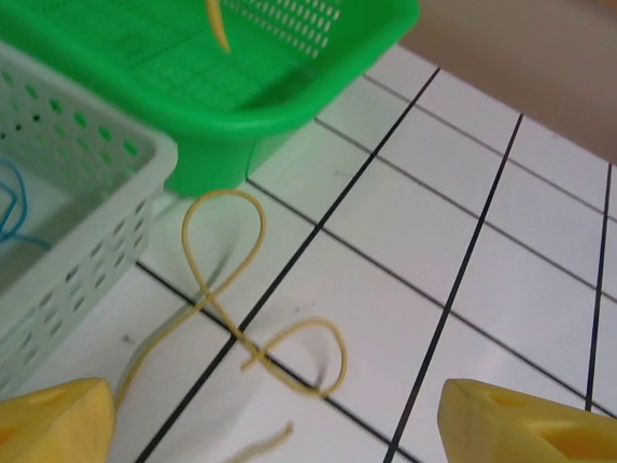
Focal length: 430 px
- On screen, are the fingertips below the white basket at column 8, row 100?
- yes
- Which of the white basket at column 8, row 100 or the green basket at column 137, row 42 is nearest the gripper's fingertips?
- the white basket
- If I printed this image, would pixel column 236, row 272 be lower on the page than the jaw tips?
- no
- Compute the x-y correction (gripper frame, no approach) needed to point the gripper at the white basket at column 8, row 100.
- 14.0 cm left, then 4.1 cm up
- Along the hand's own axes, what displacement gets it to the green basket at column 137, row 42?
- 11.6 cm left, then 6.6 cm up, then 32.8 cm forward
